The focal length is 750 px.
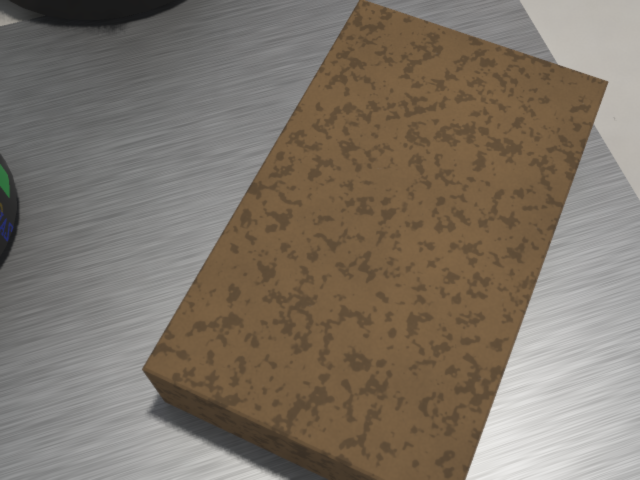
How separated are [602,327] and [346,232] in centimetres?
9.9

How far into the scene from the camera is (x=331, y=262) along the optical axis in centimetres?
23.2

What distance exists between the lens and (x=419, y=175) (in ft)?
0.808

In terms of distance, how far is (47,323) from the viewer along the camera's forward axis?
0.861 ft

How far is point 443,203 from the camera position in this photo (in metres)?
0.241

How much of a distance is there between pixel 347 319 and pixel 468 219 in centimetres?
5.2

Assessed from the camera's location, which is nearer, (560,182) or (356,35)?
(560,182)

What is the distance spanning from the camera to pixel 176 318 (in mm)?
224

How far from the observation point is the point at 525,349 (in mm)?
257

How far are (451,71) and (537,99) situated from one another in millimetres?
32

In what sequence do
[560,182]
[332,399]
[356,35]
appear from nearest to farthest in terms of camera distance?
[332,399] → [560,182] → [356,35]

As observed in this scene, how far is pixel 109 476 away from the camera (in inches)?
9.39

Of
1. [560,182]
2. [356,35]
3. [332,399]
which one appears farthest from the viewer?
[356,35]

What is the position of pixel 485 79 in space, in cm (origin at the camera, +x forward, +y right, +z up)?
(26.5, 5.9, 5.7)

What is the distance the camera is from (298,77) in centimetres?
31.2

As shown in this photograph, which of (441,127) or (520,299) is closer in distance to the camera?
(520,299)

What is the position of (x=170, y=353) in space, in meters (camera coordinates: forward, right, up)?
(0.219, -0.044, -0.033)

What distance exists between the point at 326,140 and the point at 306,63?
75mm

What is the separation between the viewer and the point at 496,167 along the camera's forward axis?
24.8cm

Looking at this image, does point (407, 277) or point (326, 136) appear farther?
point (326, 136)

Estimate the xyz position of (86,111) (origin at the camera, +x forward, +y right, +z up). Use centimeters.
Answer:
(30.5, -9.5, 5.2)

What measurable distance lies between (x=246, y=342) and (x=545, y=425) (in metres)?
0.103

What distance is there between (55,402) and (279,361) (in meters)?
0.085
